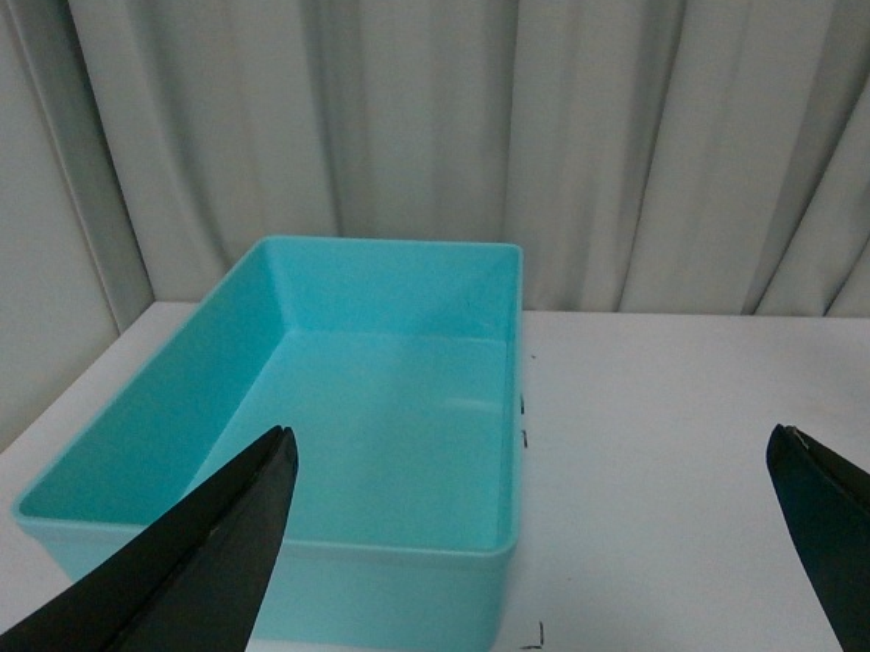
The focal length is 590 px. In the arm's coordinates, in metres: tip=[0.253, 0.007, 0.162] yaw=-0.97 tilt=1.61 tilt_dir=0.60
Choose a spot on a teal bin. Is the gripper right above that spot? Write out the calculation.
Teal bin: at (376, 454)
Spot straight below the gripper: below the image
Error right in the image ≈ -0.074 m
Error up in the image ≈ 0.259 m
Image right, in the arm's axes = (cos(yaw), sin(yaw)) = (cos(-0.97), sin(-0.97)) = (0.565, -0.825)
Image up, in the arm's axes = (-sin(yaw), cos(yaw)) = (0.825, 0.565)
Move = error right × image right + error up × image up = -0.074 × (0.565, -0.825) + 0.259 × (0.825, 0.565) = (0.172, 0.207) m
New position = tip + move = (0.253, 0.007) + (0.172, 0.207) = (0.425, 0.214) m
Distance to move = √(0.172² + 0.207²) = 0.269 m
Lined up (within 0.02 m)? 0.269 ≥ 0.02, so no
